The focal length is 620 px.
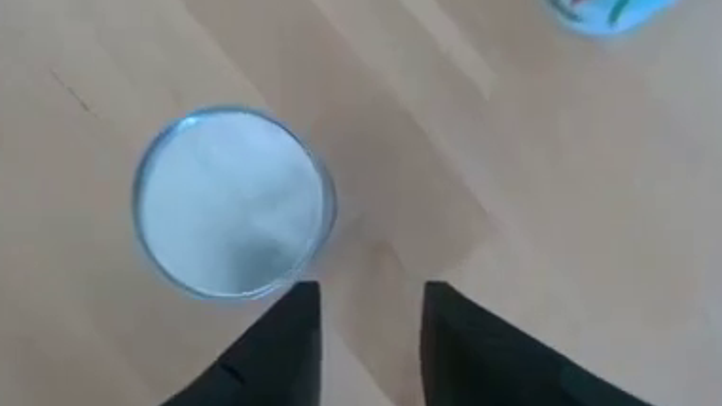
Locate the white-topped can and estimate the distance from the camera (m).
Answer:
(232, 226), 0.208 m

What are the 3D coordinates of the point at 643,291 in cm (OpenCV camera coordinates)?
(13.4, 4.2, 30.5)

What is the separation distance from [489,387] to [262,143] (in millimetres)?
148

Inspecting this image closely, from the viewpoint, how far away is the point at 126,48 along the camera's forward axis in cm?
30.6

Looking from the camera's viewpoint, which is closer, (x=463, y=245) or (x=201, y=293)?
(x=201, y=293)

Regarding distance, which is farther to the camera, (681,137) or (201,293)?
(681,137)

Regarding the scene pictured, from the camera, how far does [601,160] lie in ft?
1.005

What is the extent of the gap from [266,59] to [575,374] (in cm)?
26.0

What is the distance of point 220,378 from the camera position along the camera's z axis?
68 mm

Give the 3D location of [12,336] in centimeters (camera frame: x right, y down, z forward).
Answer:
(-18.2, 7.0, 30.2)

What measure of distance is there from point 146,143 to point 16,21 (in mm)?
96

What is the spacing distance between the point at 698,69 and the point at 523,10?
8.6 cm

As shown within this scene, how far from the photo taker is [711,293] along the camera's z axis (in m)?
0.306

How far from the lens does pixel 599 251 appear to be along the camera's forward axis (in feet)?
1.002

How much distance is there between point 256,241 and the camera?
0.681 feet

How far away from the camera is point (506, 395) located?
0.070m

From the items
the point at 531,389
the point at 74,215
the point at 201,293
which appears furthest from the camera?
the point at 74,215

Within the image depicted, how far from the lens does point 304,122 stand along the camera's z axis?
30.6 cm
